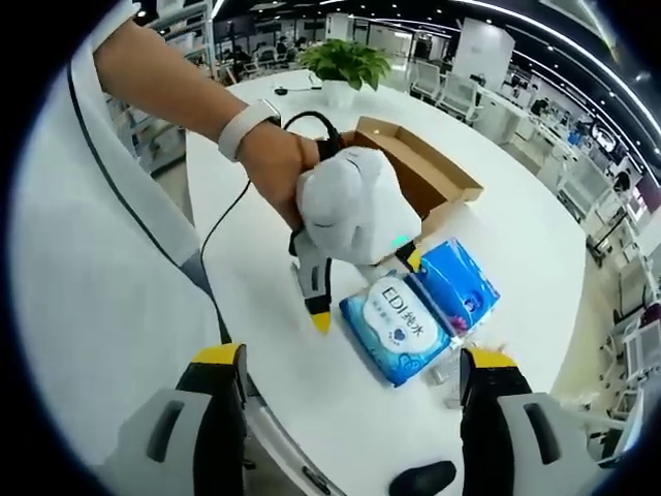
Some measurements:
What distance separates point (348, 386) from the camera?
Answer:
25.9 cm
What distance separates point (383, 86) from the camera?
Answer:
108.8 cm
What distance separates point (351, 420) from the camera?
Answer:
23.1 cm
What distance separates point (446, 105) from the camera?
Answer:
223.3 cm
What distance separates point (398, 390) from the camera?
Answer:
25.8 cm
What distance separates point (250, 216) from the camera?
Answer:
41.5 cm
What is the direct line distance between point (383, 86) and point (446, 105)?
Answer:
184.6 cm
